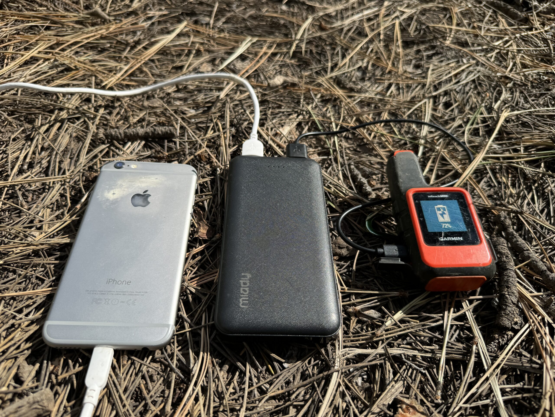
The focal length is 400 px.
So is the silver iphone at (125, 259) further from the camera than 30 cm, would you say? no
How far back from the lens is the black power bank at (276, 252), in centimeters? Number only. 23.2
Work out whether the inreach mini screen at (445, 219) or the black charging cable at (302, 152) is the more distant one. black charging cable
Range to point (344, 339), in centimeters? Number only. 22.7
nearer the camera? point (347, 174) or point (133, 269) point (133, 269)
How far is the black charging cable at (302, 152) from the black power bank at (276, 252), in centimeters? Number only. 8.7
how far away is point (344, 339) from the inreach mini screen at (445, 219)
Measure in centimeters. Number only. 9.5
